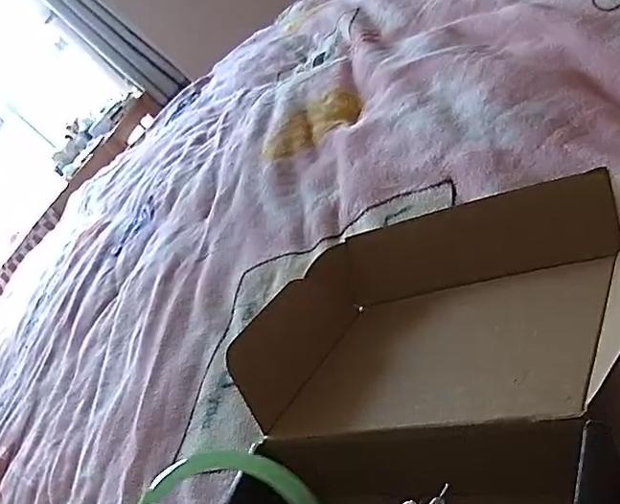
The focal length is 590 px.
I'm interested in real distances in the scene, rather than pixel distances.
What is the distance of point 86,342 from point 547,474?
0.593 meters

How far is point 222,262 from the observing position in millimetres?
503

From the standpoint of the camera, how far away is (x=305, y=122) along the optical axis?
0.623 meters

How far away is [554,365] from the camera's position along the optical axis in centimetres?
18.7

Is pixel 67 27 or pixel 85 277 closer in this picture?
pixel 85 277

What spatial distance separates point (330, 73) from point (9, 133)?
8.779 feet

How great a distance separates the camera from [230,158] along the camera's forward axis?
697 millimetres

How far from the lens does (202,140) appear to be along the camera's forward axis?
925 millimetres

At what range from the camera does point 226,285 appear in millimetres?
469

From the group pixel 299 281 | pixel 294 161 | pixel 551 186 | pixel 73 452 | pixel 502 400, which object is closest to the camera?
pixel 502 400

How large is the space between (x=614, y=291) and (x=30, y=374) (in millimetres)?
782

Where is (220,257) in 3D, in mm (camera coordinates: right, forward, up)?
(-78, 516, -3)

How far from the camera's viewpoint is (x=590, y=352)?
0.181m

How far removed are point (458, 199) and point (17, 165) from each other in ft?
10.099

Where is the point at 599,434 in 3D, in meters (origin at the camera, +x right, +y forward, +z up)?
(0.083, 0.149, -0.051)

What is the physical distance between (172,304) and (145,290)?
11.3cm

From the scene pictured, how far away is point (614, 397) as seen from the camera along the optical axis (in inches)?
7.11

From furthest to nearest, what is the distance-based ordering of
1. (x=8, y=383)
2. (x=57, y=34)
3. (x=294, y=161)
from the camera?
(x=57, y=34) → (x=8, y=383) → (x=294, y=161)

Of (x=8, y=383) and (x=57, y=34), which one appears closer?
(x=8, y=383)

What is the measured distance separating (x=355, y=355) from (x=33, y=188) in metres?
3.088

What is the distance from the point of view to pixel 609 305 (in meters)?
0.190

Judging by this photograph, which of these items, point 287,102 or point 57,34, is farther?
point 57,34

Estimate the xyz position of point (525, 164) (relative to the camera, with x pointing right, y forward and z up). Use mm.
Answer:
(114, 305, 51)
